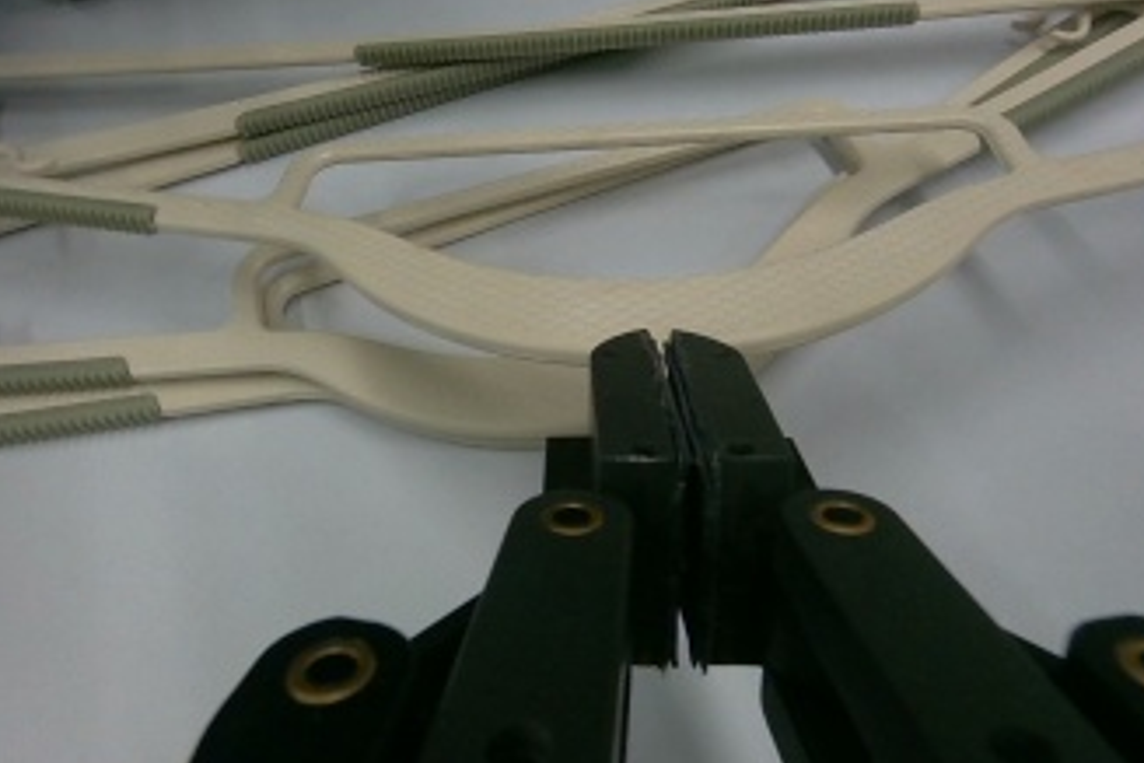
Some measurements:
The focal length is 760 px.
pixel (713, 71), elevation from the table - 0cm
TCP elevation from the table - 4cm
